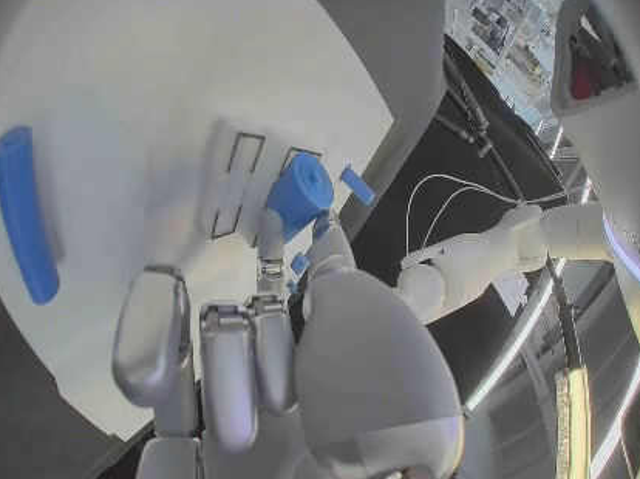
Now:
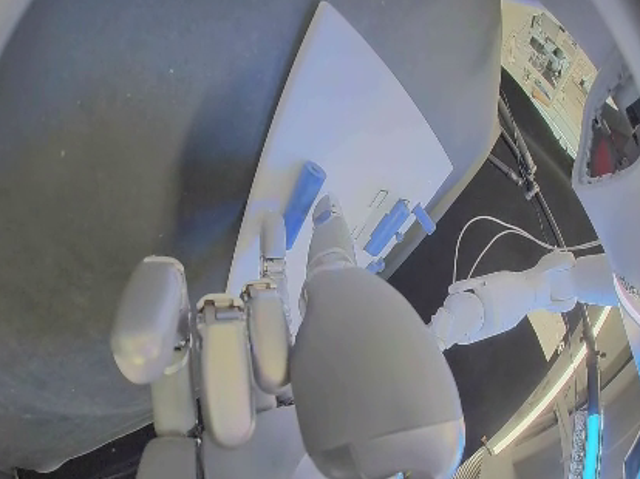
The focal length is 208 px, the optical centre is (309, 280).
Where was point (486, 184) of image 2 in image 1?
[433, 147]
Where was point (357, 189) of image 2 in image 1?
[200, 149]
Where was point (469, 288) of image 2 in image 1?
[425, 258]
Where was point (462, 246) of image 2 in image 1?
[414, 211]
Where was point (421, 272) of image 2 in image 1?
[371, 249]
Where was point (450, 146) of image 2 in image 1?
[384, 83]
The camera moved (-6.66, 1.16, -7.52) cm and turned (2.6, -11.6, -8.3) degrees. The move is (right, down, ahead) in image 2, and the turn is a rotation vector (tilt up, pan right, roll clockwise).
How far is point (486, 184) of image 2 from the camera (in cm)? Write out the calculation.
Same point in image 1: (433, 147)
Lens distortion: too large to triangulate
Depth by eye ≈ 56.5 cm
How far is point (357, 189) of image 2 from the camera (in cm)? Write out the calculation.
Same point in image 1: (200, 149)
Lens distortion: too large to triangulate
Depth by eye ≈ 16.7 cm
